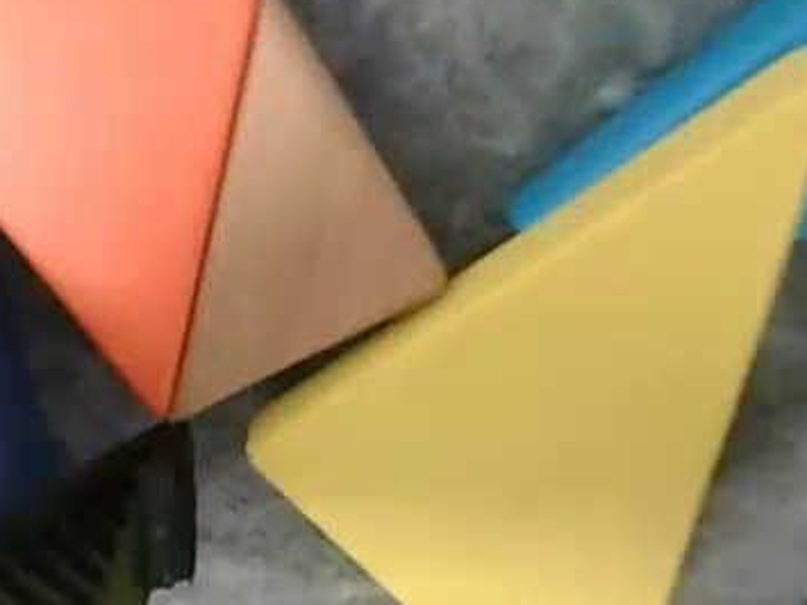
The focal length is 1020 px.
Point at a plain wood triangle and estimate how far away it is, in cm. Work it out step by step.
Pixel: (305, 226)
Endpoints: (220, 200), (433, 247)
Apparent size = √((433 - 220)² + (247 - 200)²) = 218 px
Real size ≈ 2.3 cm
Depth = focal length · real size / apparent size = 1020 · 2.3 / 218 = 10.8 cm
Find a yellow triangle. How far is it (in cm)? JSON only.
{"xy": [564, 431], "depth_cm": 11.3}
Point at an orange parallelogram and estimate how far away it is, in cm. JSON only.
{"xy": [101, 137], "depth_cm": 10.1}
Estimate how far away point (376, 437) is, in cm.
11.4
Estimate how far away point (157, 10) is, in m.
0.096
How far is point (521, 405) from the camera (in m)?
0.111
